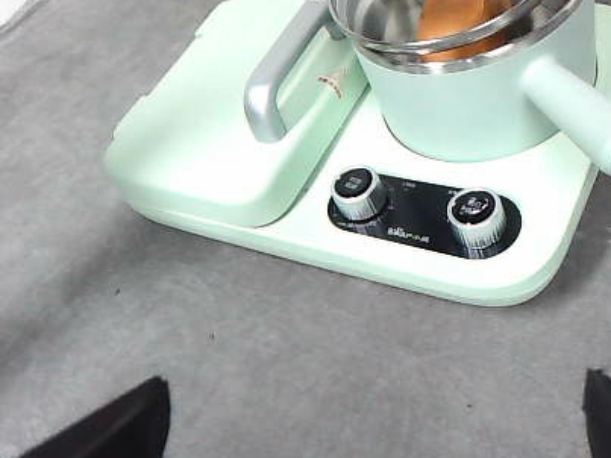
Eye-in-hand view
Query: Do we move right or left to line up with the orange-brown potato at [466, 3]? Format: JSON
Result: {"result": "right"}
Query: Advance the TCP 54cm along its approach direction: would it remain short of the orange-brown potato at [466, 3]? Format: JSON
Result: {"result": false}
